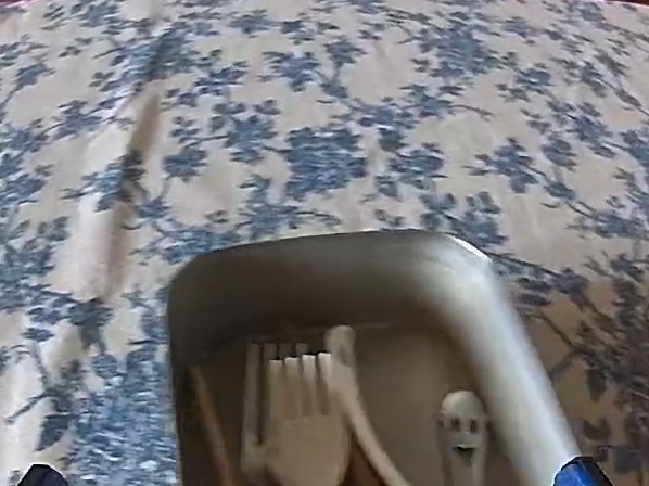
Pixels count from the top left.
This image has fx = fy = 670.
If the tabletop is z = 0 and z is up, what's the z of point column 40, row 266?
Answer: 0.0 cm
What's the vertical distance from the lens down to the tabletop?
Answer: 22.4 cm
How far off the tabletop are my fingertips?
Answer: 10.5 cm
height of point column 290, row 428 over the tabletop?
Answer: 2.0 cm
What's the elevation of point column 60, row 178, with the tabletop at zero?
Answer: 0.0 cm
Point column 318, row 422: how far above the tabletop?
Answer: 2.2 cm
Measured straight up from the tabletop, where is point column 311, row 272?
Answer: 3.9 cm
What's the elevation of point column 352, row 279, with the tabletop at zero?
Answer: 3.4 cm
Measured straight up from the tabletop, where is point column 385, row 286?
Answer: 2.8 cm
